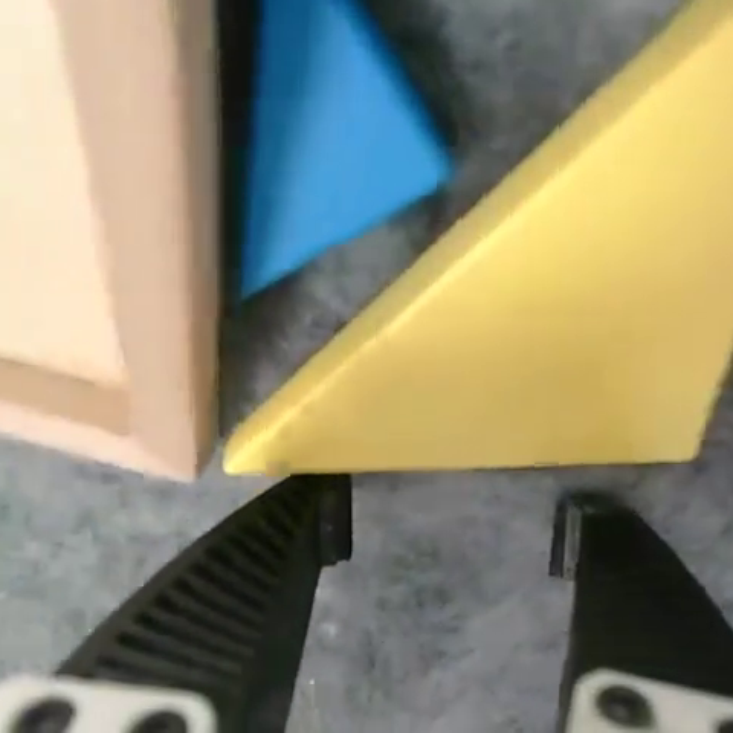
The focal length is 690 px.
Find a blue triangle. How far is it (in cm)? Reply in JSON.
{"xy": [313, 138], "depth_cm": 9.2}
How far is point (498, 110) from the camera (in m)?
0.092
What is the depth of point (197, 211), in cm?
9.4
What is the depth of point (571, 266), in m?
0.087
